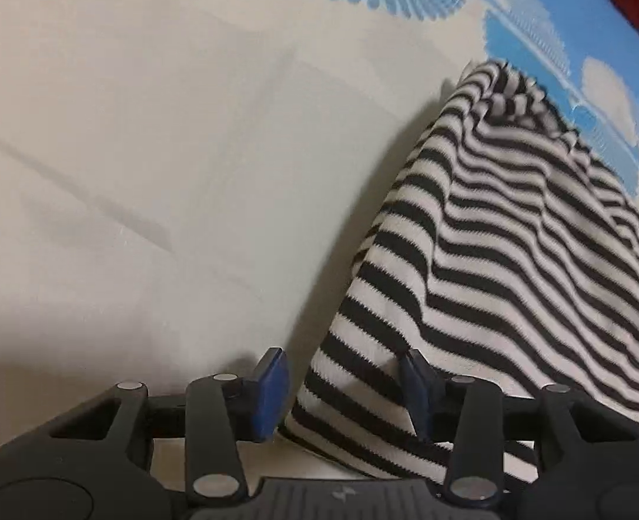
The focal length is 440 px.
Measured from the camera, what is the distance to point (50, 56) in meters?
0.18

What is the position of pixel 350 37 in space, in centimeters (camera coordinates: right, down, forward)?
(1.8, -14.4, 25.6)

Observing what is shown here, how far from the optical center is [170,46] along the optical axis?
0.671ft

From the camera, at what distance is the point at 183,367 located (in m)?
0.18

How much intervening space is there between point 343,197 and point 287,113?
5.5 cm

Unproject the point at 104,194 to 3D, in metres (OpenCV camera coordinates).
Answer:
(-0.097, -0.029, 0.178)

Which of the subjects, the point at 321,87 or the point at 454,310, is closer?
the point at 454,310

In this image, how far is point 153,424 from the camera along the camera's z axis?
91 mm

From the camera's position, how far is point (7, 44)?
165 mm

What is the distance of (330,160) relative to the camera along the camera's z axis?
9.05 inches

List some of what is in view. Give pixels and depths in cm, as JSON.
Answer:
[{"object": "matt woven bedspread", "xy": [123, 153], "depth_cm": 18.5}]

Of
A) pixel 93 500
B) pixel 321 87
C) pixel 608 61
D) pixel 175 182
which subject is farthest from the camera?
pixel 608 61

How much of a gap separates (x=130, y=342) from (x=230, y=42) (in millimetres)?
166

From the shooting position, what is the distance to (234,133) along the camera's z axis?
0.21 meters

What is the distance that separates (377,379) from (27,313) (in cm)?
14.6

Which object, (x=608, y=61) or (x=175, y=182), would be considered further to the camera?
(x=608, y=61)

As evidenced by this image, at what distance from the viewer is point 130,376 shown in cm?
16.8

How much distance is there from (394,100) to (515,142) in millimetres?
80
